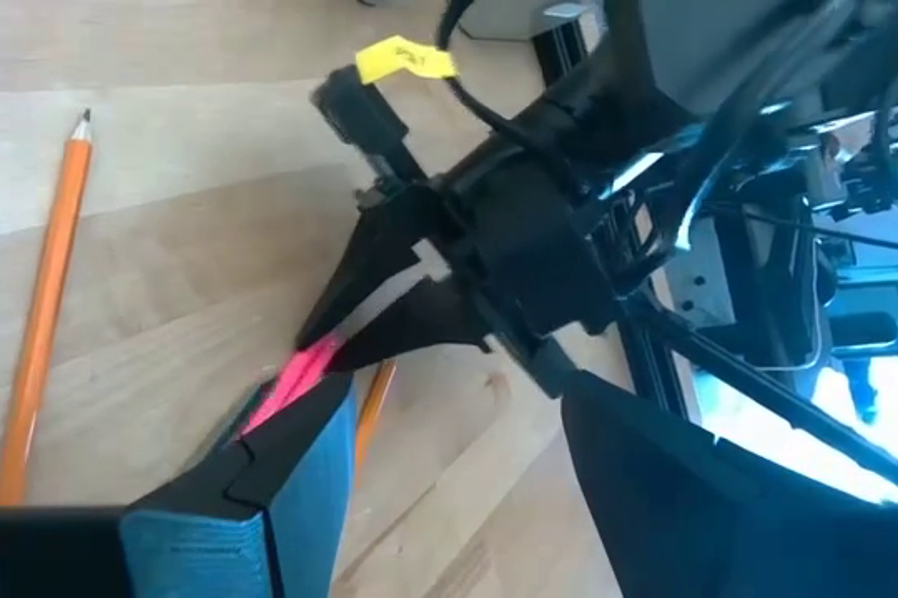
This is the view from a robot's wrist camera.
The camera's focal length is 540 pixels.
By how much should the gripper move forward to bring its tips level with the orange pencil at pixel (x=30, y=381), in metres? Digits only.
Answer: 0.059
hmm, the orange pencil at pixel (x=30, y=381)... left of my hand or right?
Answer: left
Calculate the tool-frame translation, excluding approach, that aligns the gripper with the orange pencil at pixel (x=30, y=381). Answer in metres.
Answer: 0.136 to the left / 0.028 down
